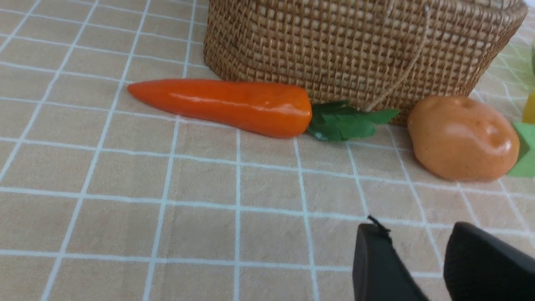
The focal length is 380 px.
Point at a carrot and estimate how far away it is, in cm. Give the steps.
Location: (268, 109)
Edges: (128, 91), (377, 123)
Size in pixels = √((377 − 128)² + (123 − 91)²) = 251 px
True size ≈ 21.0 cm
Distance from the camera = focal length × true size ÷ size in pixels = 380 × 21.0 ÷ 251 = 31.8 cm
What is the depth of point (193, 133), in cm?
30.9
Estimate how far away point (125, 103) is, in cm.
31.2
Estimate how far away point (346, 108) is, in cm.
32.5
